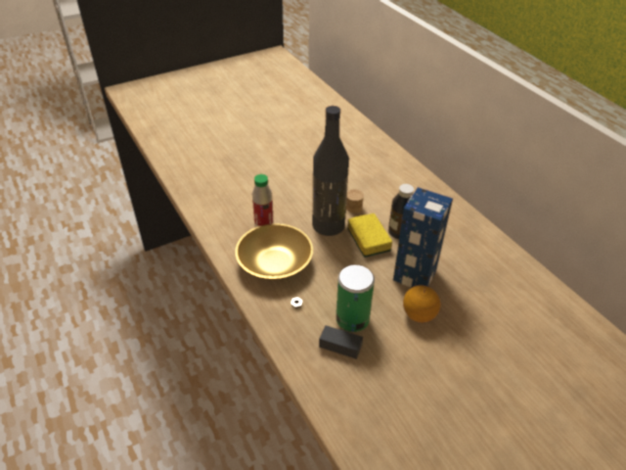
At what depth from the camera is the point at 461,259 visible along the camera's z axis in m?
1.233

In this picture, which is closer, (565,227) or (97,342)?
(565,227)

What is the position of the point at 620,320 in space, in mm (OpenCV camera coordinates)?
(672, 187, 1246)

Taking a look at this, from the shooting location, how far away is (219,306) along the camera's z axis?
6.701 ft

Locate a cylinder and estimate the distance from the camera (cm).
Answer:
(354, 201), 131.8 cm

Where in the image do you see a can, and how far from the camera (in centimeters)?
(354, 298), 101.7 centimeters

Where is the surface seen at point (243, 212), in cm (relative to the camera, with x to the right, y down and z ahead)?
(-16.4, -5.2, 133.9)

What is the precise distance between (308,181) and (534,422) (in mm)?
754

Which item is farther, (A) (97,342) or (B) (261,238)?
(A) (97,342)

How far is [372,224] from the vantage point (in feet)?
4.164

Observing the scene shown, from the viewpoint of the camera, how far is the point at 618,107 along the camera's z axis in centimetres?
308.2

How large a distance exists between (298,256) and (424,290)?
0.290 m

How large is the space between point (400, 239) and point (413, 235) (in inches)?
1.23

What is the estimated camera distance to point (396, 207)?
1.224 meters

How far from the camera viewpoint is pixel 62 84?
3.200 meters

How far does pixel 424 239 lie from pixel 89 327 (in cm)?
136.6

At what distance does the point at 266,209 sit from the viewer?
1248 millimetres

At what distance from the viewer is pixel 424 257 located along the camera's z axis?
110.1 cm

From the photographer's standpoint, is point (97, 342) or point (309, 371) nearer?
point (309, 371)
